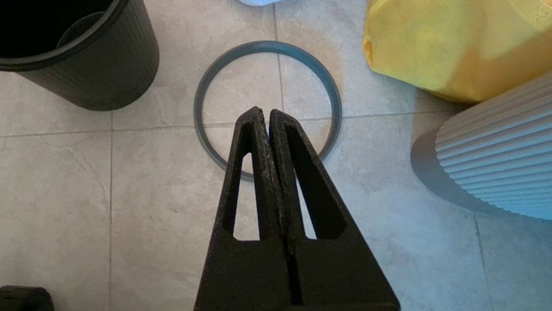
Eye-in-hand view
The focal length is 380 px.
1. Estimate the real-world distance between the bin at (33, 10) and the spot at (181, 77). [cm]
~26.3 cm
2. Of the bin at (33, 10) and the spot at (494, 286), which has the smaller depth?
Pretty sure it's the bin at (33, 10).
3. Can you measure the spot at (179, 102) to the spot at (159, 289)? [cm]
Just about 31.7 cm.
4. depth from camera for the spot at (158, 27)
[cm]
It's about 68.4 cm away.
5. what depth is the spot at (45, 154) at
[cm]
It's 63.2 cm away.
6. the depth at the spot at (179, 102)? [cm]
Approximately 66.7 cm.
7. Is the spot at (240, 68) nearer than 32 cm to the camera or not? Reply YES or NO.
NO
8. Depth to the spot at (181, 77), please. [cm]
Close to 67.3 cm.
